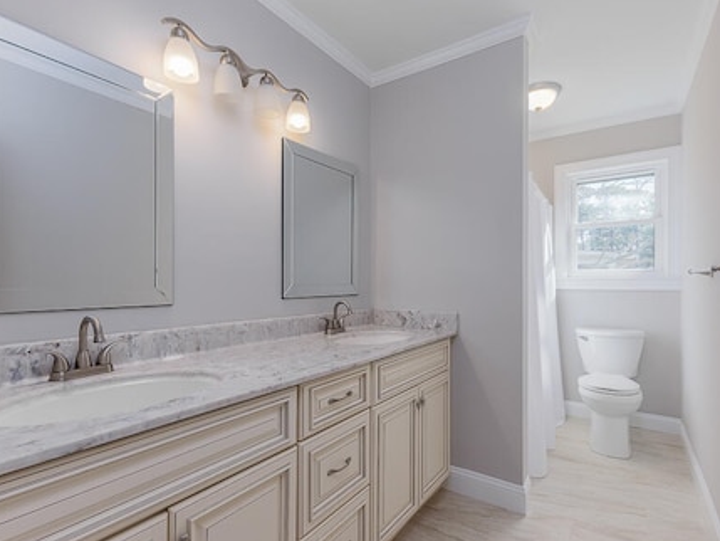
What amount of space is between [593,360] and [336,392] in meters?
2.35

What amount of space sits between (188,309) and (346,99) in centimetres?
150

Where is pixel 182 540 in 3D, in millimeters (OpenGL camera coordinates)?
(-371, -565, -802)

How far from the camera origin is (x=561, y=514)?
181 centimetres

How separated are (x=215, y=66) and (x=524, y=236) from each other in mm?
1555

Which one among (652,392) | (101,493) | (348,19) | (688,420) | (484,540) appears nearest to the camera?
(101,493)

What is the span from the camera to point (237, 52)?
168 centimetres

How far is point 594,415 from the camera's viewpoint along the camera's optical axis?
246cm

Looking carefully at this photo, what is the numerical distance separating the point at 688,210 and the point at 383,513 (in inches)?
99.1

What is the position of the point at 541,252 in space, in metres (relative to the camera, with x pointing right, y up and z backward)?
(1.20, 0.11, -2.55)

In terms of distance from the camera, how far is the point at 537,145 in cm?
331

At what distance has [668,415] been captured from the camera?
108 inches

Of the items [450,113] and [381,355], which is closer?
[381,355]

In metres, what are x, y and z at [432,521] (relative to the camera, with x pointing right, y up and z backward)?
(0.35, -1.19, -1.80)

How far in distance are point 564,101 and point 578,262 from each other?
48.7 inches

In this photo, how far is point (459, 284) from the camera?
2095 mm

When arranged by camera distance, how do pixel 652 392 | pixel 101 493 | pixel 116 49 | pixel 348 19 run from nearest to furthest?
1. pixel 101 493
2. pixel 116 49
3. pixel 348 19
4. pixel 652 392

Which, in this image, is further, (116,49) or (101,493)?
(116,49)

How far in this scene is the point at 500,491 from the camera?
1903 mm

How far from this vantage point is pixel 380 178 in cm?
241

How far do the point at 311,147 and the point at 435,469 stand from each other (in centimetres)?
172

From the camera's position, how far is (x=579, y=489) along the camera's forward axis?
2.02 m
